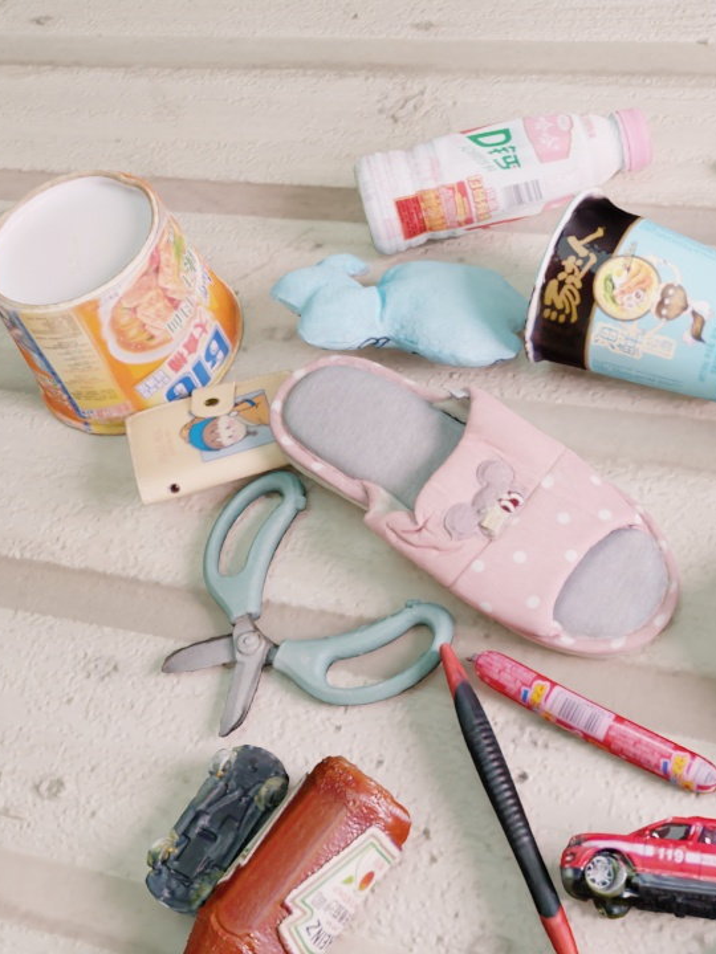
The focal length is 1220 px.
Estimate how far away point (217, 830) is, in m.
0.607
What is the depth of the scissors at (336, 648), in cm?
70.1
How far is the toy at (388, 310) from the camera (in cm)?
77.3
